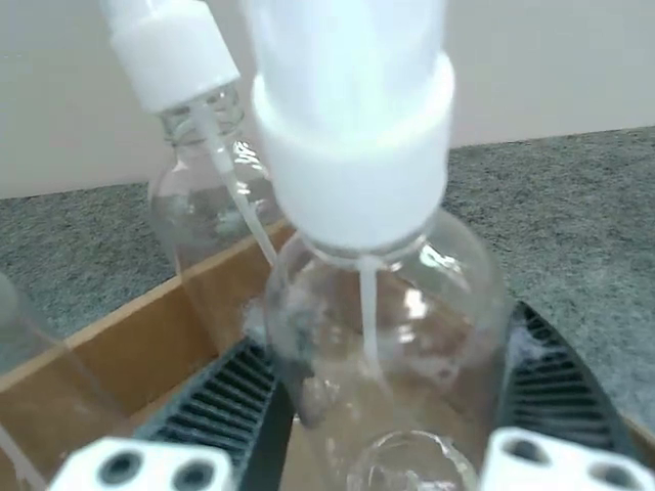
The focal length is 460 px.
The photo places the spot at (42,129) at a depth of 29.5 centimetres.
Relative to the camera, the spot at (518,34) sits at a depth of 23.3 centimetres.
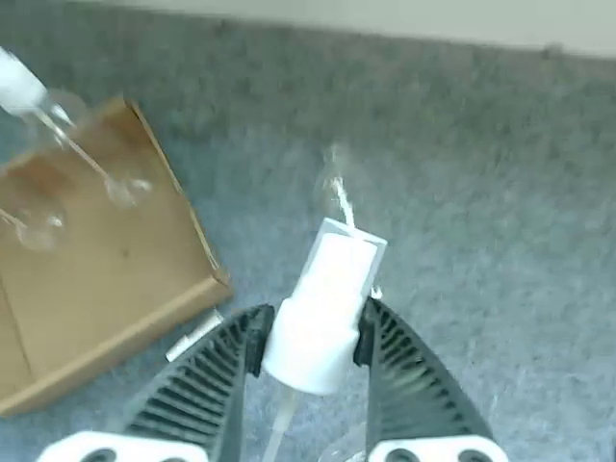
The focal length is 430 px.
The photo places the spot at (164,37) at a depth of 36.5 centimetres.
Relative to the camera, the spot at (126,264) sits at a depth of 31.2 centimetres.
